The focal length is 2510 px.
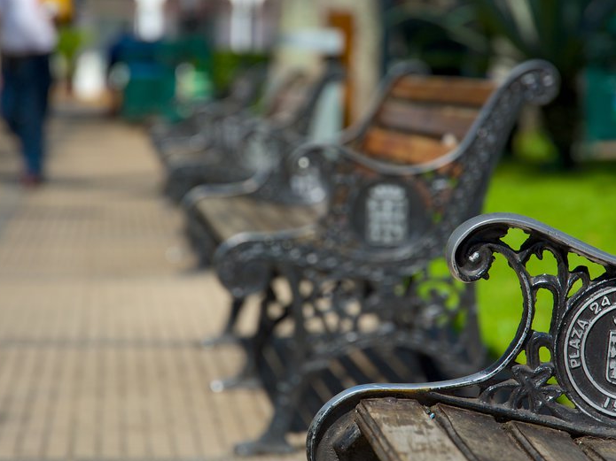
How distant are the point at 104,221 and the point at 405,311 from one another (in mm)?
10739

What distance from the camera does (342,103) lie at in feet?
53.1

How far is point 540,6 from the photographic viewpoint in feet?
62.6

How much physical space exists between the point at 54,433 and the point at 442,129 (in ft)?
5.60

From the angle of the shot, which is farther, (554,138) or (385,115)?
(554,138)

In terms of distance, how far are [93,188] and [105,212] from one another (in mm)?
3522

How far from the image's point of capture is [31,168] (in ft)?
74.3

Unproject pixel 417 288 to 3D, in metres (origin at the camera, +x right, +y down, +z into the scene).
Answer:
(0.35, 0.19, 8.12)

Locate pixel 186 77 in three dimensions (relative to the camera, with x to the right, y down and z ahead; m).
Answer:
(-2.03, -2.56, 41.97)

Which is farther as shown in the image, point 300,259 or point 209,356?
point 209,356

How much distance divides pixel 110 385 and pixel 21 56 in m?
11.9

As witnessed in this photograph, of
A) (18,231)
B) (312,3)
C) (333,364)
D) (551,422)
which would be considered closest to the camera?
(551,422)

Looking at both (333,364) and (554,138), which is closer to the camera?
(333,364)

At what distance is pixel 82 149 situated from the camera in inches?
1298

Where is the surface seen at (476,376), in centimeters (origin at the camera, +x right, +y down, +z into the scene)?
(33, 28, 487)

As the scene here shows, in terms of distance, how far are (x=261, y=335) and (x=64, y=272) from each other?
518 centimetres

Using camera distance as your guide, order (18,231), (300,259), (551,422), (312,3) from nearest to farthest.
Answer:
(551,422) → (300,259) → (18,231) → (312,3)

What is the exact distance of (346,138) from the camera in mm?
10248

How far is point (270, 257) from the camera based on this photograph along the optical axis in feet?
25.1

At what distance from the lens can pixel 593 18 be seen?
1966 cm

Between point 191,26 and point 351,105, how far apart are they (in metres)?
45.1

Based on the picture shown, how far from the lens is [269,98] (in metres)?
17.3

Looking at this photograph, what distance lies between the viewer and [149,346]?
35.1 ft
